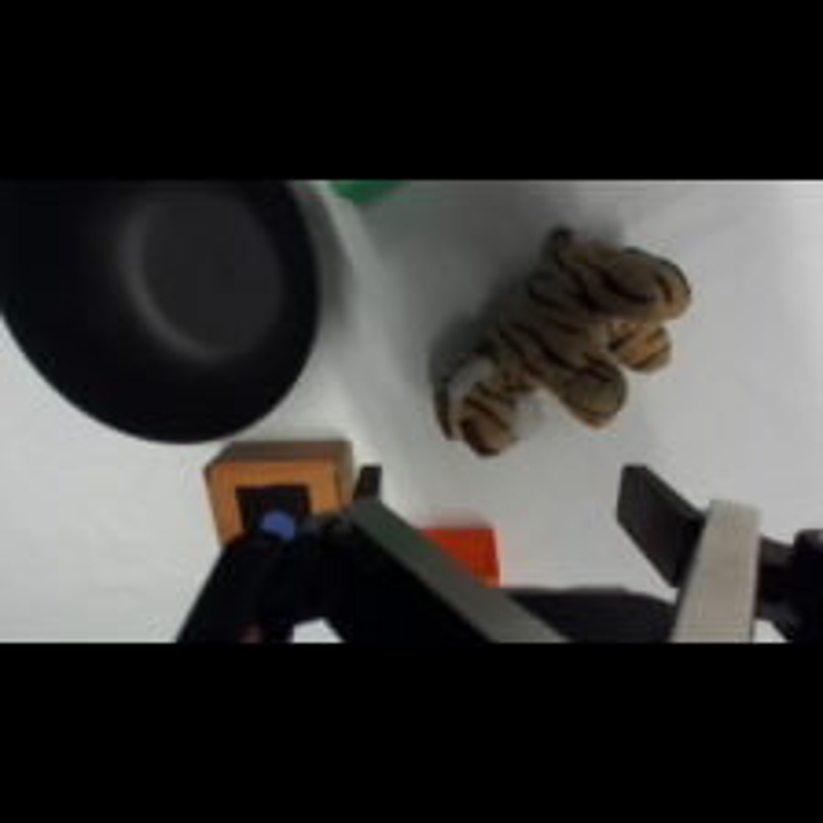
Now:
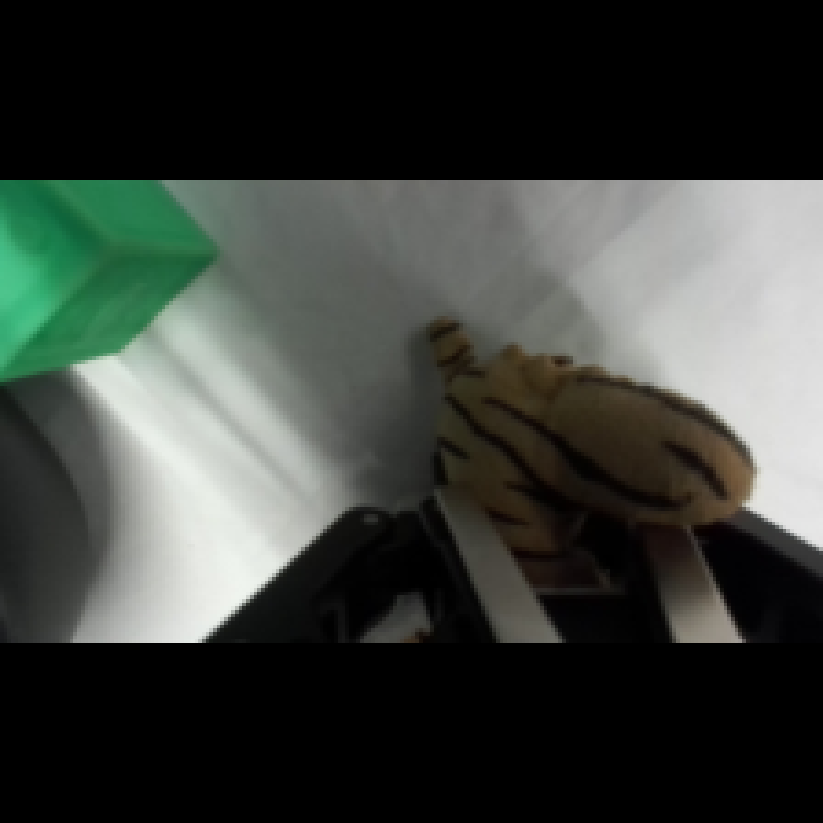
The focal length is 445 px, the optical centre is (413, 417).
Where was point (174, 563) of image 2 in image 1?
[344, 351]
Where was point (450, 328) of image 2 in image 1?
[564, 234]
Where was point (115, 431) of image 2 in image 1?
[339, 256]
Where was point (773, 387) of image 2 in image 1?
[726, 317]
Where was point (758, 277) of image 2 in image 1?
[733, 249]
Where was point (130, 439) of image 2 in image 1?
[346, 263]
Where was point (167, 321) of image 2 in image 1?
[394, 195]
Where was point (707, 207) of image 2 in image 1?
[716, 202]
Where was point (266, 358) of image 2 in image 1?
[445, 231]
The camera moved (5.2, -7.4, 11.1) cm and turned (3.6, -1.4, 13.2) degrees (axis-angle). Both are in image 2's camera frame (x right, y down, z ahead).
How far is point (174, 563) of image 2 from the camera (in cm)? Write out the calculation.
Same point in image 1: (344, 351)
Lens distortion: small
Without the rotation = (344, 351) rotated by (-3.6, 1.4, -13.2) degrees = (345, 395)
Shift in x = 345 - 174 = 171 px
Pixels from centre = 345 - 413 = -68 px
Depth = (focal length * move right - pixels from centre * move ahead) / shift = (445 * 5.2 - (-68) * 11.1) / 171 = (2314 - (-754.8)) / 171 = 3068.8 / 171 = 17.9 cm
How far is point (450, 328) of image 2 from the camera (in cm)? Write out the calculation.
Same point in image 1: (564, 234)
Lens distortion: small
Without the rotation = (564, 234) rotated by (-3.6, 1.4, -13.2) degrees = (530, 234)
Shift in y = 234 - 328 = -94 px
Pixels from centre = 234 - 417 = -183 px
Depth = (focal length * move down - pixels from centre * move ahead) / shift = (445 * (-7.4) - (-183) * 11.1) / (-94) = (-3293 - (-2031.3)) / (-94) = -1261.7 / (-94) = 13.4 cm
